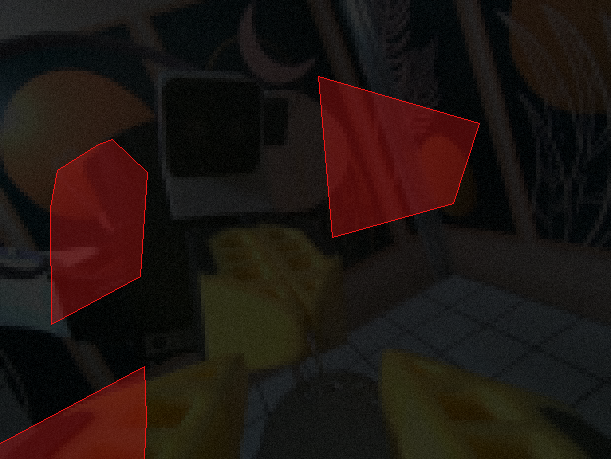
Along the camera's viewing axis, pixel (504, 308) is 0.681 m out.
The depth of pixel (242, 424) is 0.090 m.
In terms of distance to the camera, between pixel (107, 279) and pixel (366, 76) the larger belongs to pixel (366, 76).
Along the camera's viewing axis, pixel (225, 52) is 0.726 m out.
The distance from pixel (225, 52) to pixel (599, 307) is 0.777 m.
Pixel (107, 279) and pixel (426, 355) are 0.551 m apart.
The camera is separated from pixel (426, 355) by 0.648 m.
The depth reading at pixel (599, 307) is 0.573 m.
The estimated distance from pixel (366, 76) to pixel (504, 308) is 0.545 m.
